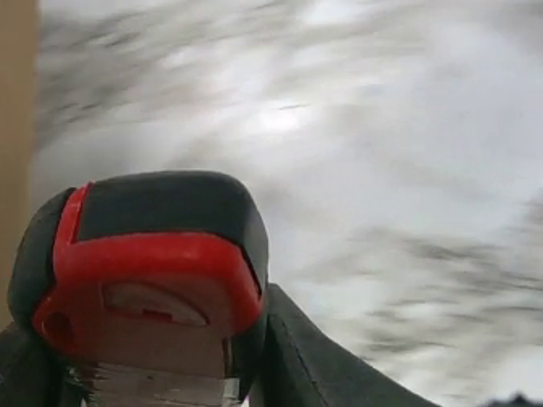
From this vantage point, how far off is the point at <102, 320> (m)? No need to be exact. Estimated at 0.08m.
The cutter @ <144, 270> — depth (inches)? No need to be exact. That's 3in.
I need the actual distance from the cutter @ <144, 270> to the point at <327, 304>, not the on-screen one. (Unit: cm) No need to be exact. Somewhere around 19cm.
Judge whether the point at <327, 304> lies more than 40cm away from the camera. no
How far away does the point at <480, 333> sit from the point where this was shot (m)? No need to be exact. 0.26m.
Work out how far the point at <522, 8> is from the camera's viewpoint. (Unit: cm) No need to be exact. The camera is 25cm from the point at <522, 8>.
